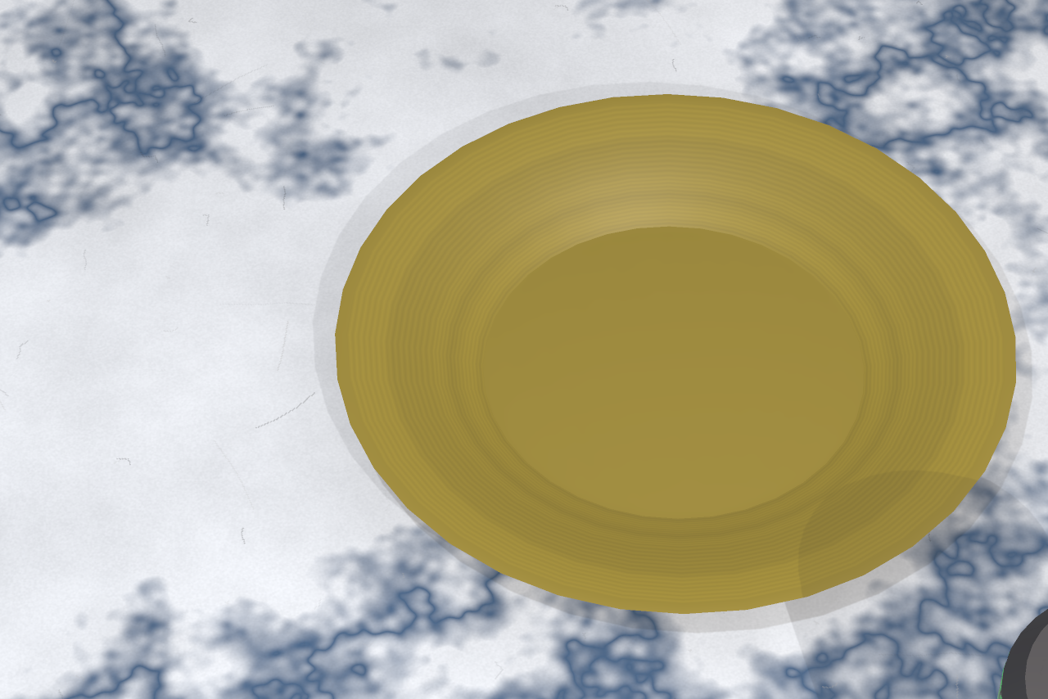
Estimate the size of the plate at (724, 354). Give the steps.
Physical size ≈ 17.6 cm
Edge pixels: (336, 354), (1015, 354)
Size in the image = 1015 - 336 = 679 px
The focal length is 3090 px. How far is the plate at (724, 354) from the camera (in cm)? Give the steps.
Distance from the camera = focal length · physical size / size in the image = 3090 · 17.6 / 679 = 80.1 cm
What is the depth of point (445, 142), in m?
0.870
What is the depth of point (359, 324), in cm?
80.6
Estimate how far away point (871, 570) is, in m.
0.774
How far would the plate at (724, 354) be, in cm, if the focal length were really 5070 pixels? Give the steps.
Distance from the camera = focal length · physical size / size in the image = 5070 · 17.6 / 679 = 131.4 cm
